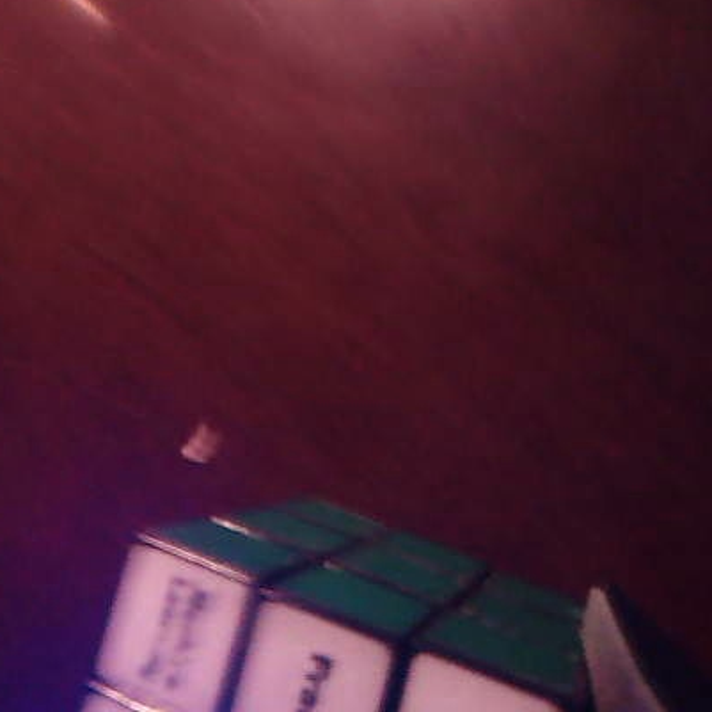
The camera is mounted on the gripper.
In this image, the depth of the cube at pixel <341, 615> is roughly 0.09 m.
